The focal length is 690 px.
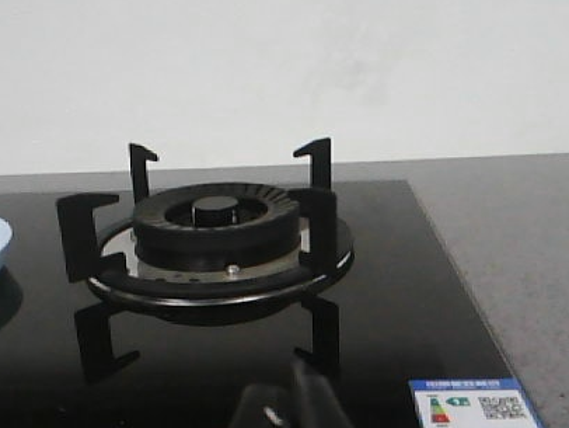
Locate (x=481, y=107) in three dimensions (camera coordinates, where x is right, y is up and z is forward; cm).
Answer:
(19.8, 10.7, 70.5)

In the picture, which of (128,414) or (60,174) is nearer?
(128,414)

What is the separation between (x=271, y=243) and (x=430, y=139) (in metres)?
0.349

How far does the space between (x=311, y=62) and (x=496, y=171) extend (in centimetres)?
20.9

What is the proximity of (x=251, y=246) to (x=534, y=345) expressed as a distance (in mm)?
167

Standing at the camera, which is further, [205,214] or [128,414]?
[205,214]

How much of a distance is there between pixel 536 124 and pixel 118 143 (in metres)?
0.429

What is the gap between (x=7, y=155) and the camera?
733 millimetres

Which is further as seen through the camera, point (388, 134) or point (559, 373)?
point (388, 134)

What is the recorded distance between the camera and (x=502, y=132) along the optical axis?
713 millimetres

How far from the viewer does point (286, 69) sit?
2.285ft

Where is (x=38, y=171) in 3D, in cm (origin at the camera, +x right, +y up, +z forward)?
(-26.3, 4.5, 74.0)

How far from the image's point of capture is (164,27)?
2.252 ft

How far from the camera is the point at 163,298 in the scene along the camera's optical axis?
1.272ft

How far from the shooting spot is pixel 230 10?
679 mm

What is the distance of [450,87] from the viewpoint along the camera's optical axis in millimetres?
699

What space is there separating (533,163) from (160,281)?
1.420 feet

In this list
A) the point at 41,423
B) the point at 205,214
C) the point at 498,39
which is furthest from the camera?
the point at 498,39

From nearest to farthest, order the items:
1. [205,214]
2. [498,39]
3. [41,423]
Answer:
[41,423] < [205,214] < [498,39]

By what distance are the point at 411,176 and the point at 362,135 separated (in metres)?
0.084

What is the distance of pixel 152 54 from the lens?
0.695 m

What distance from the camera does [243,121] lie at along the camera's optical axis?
71.6 centimetres

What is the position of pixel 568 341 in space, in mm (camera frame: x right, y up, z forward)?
(141, -63, 344)
